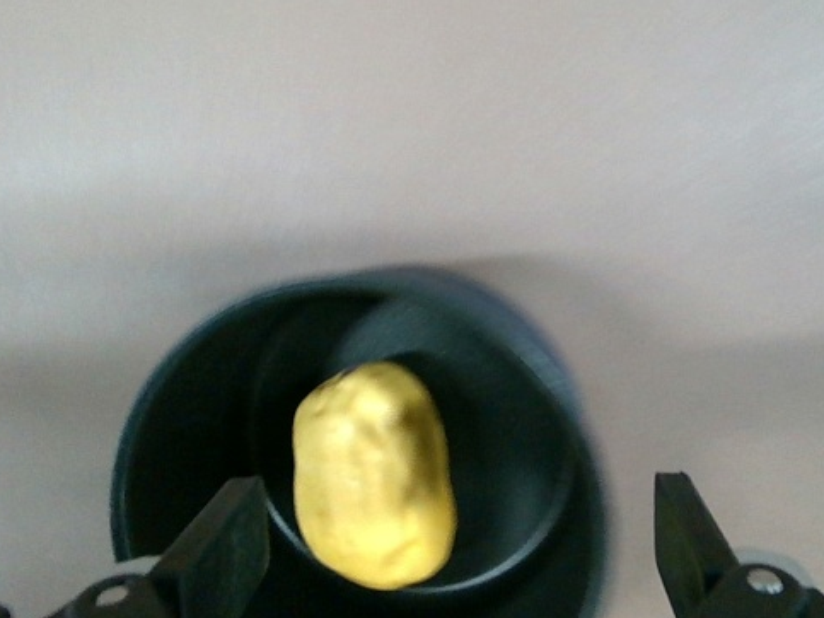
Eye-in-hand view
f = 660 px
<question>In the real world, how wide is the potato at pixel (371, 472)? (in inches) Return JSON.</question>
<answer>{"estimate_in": 2.3}</answer>
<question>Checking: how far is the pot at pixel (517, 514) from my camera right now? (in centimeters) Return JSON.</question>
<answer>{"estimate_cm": 28.0}</answer>
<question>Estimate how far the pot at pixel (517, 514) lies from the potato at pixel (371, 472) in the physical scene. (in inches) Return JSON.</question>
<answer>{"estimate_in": 3.1}</answer>
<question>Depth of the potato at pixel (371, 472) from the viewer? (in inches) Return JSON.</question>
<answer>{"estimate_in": 9.1}</answer>
